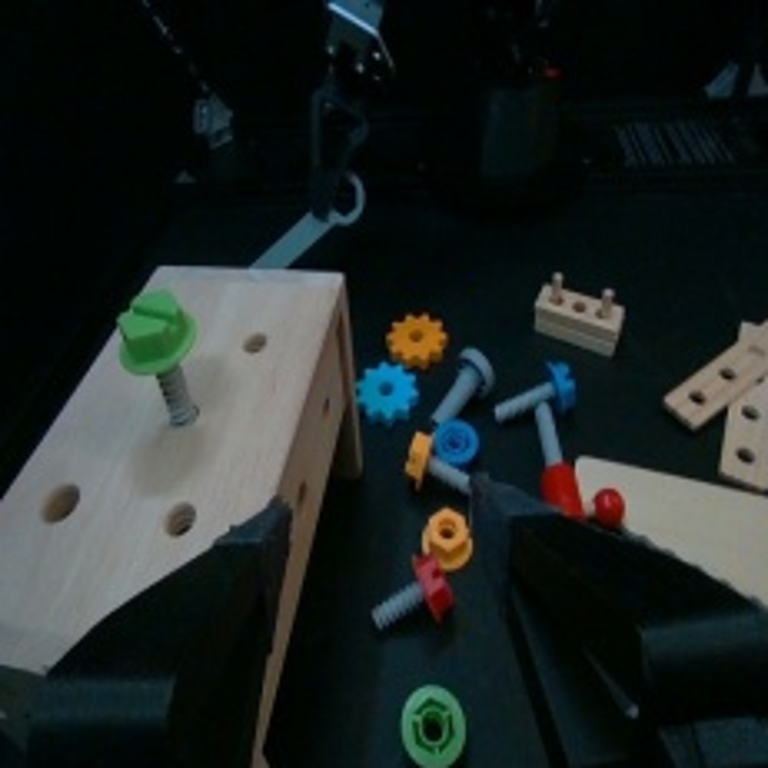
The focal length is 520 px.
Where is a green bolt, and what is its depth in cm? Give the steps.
Position in the image: (433, 716)
Opposite edges: (400, 728), (463, 728)
Span in the image = 463 - 400 = 63 px
True span: about 3.1 cm
Depth = focal length * true span / span in the image = 520 * 3.1 / 63 = 25.6 cm
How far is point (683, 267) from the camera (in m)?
0.485
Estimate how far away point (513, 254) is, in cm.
51.7
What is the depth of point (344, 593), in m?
0.319
